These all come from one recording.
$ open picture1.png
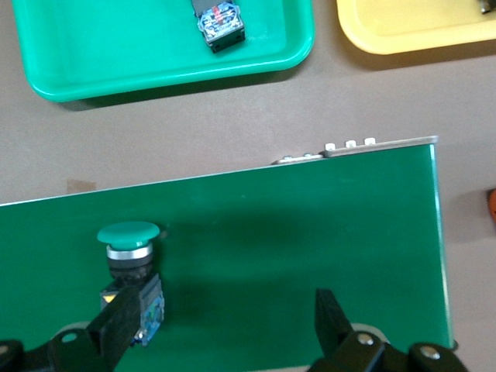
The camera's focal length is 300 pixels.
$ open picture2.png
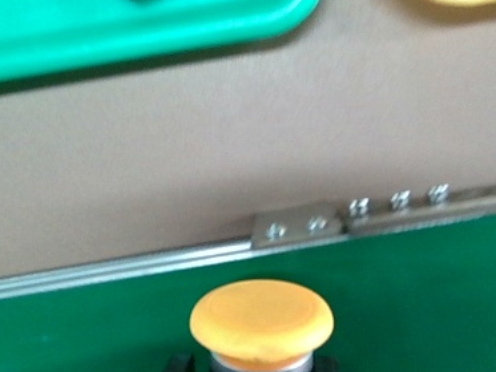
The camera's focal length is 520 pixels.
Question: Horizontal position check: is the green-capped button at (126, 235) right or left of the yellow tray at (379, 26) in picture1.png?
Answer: Left

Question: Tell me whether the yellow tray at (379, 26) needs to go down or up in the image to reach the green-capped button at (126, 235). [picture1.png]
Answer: Down

